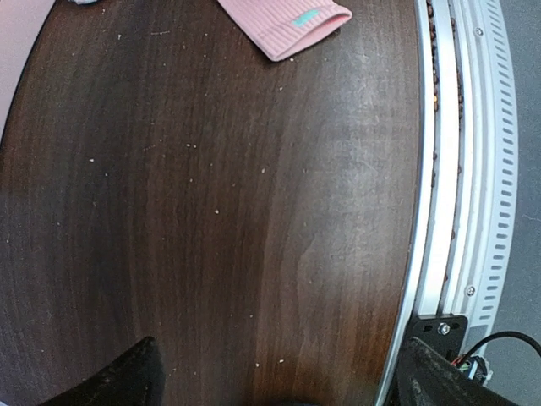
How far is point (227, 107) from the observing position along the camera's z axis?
0.217m

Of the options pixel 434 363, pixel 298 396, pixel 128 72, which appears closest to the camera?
pixel 434 363

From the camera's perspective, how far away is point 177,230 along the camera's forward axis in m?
0.221

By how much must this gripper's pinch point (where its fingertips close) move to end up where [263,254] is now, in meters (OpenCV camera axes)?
(-0.013, -0.019, 0.132)

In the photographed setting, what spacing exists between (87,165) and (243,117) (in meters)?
0.147

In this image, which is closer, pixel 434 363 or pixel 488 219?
pixel 434 363

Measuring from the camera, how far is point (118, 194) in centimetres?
21.7

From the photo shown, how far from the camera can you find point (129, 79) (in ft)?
0.693

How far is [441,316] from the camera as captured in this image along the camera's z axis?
231 mm

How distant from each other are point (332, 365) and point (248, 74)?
267 mm

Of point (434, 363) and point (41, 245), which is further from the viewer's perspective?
point (41, 245)

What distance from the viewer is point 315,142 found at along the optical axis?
222 millimetres

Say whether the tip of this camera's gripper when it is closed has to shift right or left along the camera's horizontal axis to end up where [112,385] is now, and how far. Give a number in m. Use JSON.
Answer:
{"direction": "left", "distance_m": 0.047}

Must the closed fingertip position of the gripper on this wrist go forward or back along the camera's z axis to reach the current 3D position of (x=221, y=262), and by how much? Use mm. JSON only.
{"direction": "forward", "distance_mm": 131}

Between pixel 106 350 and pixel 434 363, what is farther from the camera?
pixel 106 350

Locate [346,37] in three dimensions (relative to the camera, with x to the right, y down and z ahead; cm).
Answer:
(6.1, -15.5, 21.7)

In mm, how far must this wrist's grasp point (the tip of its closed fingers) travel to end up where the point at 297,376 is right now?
173

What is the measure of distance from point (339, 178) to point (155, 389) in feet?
0.631

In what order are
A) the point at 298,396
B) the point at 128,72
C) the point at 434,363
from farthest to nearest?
the point at 298,396 → the point at 128,72 → the point at 434,363

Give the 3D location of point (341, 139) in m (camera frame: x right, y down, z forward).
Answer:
(0.051, -0.059, 0.222)

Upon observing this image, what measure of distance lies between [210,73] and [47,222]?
21.0cm

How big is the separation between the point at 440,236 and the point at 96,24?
39.3 centimetres

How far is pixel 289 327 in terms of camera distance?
0.230 meters

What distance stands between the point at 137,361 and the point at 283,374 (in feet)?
0.635

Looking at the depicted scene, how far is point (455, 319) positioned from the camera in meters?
0.230

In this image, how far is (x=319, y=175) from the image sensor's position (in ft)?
0.733

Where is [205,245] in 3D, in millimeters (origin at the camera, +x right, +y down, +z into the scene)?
(-58, 27, 223)
